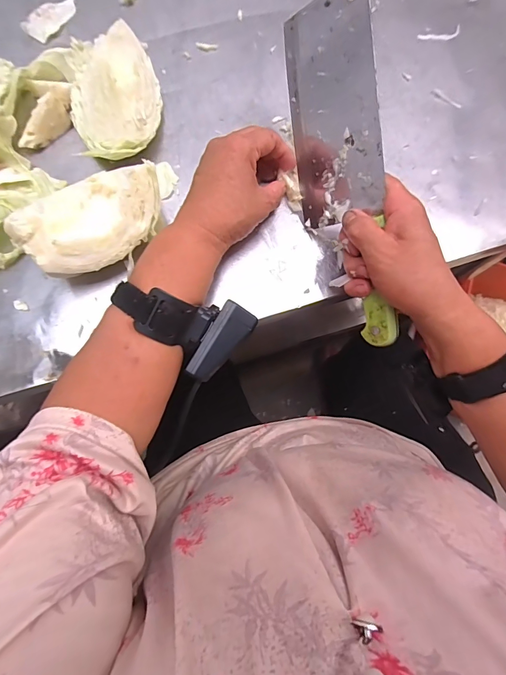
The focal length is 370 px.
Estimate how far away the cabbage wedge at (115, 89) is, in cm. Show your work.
Edge pixels: (118, 19), (117, 160)
Real span ≈ 13.9 cm
Span in the image = √((118 − 117)² + (160 − 19)²) = 141 px
Depth = focal length × real span / span in the image = 370 × 13.9 / 141 = 36.5 cm
